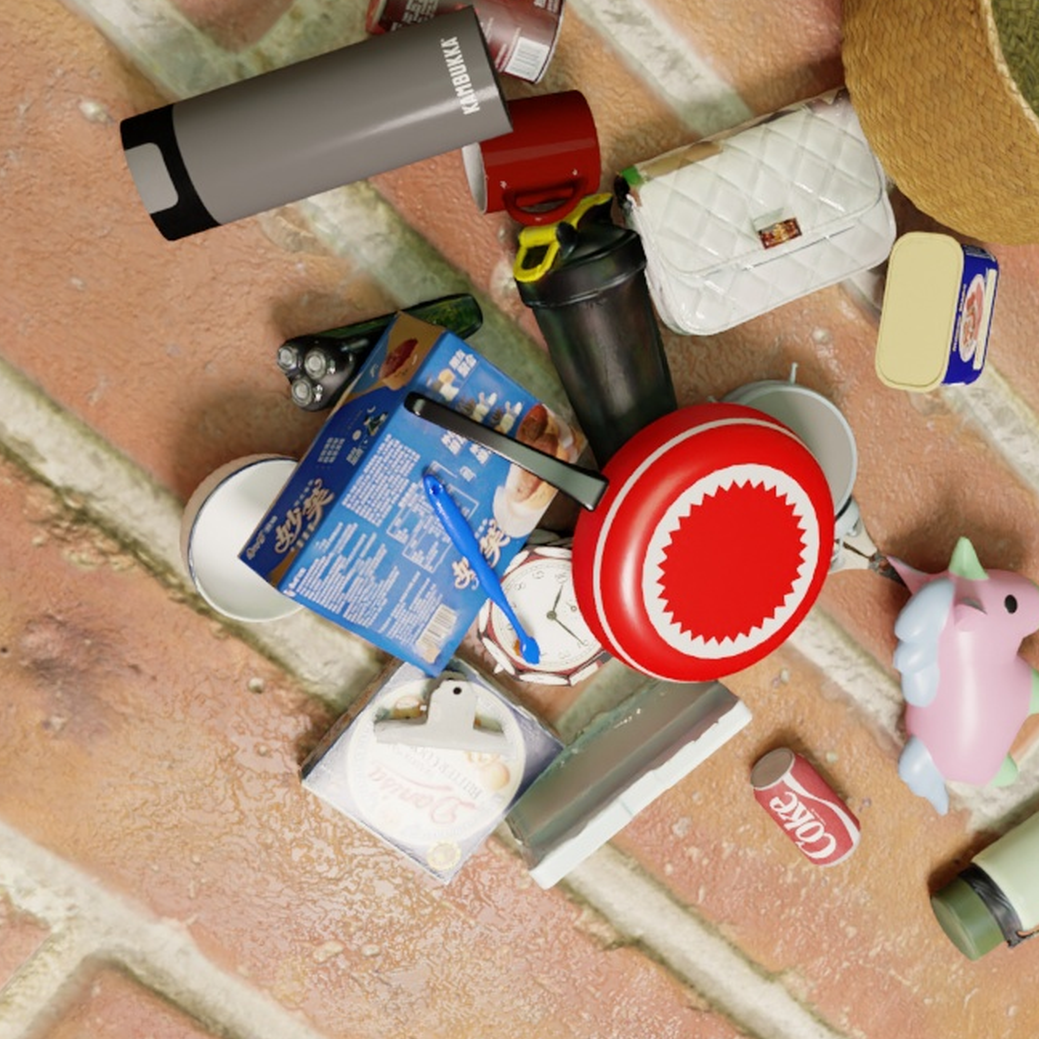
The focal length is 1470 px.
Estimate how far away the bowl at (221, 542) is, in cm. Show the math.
Edge pixels: (245, 456), (245, 622)
Real size across the view: about 11.6 cm
Size in pixels = 622 - 456 = 166 px
Depth = focal length * real size / size in pixels = 1470 * 11.6 / 166 = 102.7 cm
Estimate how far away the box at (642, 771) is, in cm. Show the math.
Edge pixels: (523, 857), (728, 687)
Real size across the view: about 20.0 cm
Size in pixels = sqrt((728 - 523)^2 + (857 - 687)^2) = 266 px
Depth = focal length * real size / size in pixels = 1470 * 20.0 / 266 = 110.5 cm
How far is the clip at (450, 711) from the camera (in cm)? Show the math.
Edge pixels: (374, 733), (510, 744)
Real size across the view: about 9.9 cm
Size in pixels = sqrt((510 - 374)^2 + (744 - 733)^2) = 136 px
Depth = focal length * real size / size in pixels = 1470 * 9.9 / 136 = 107.0 cm
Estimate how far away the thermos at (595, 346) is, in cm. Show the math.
Edge pixels: (525, 227), (624, 444)
Real size across the view: about 17.3 cm
Size in pixels = sqrt((624 - 525)^2 + (444 - 227)^2) = 239 px
Depth = focal length * real size / size in pixels = 1470 * 17.3 / 239 = 106.4 cm
